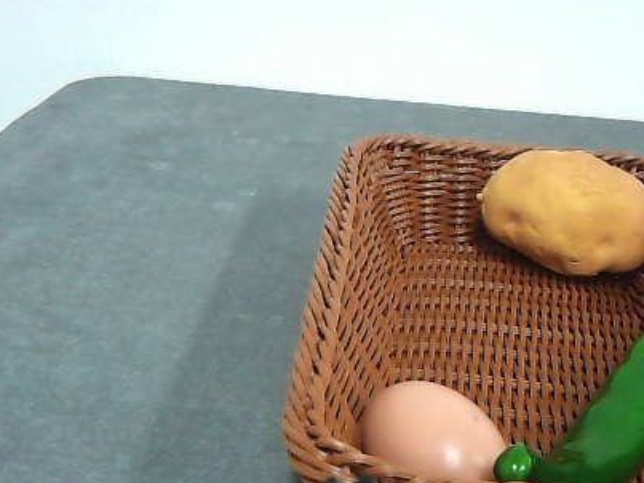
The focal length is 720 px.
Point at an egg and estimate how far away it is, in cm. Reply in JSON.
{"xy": [424, 427], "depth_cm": 25.6}
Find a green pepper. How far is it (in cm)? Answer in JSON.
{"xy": [633, 411], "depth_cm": 28.1}
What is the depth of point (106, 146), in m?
0.57
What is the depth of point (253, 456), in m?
0.30
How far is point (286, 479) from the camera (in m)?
0.29
